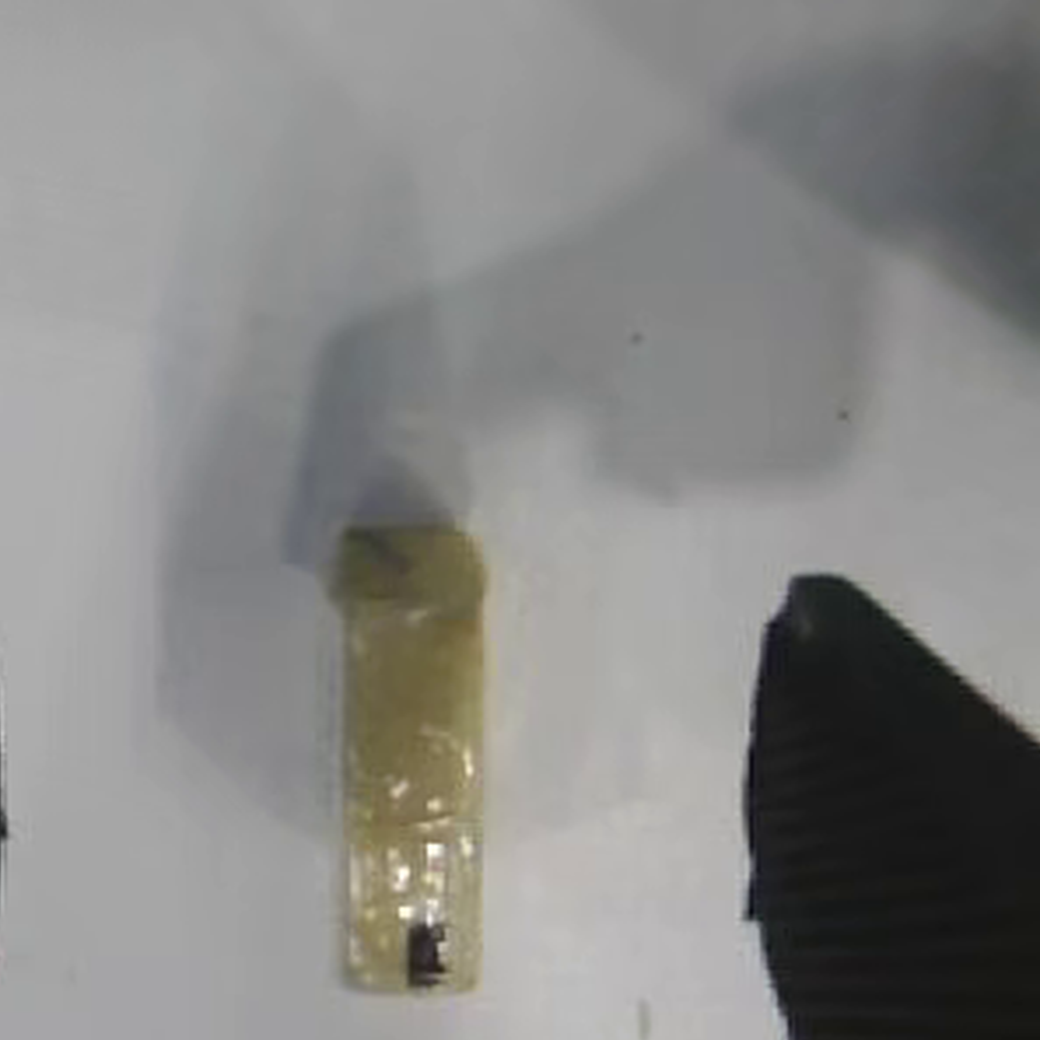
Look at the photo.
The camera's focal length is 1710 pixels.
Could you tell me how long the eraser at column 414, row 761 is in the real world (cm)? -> 3.7
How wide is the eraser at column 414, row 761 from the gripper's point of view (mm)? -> 11
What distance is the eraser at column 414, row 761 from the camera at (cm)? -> 13.5
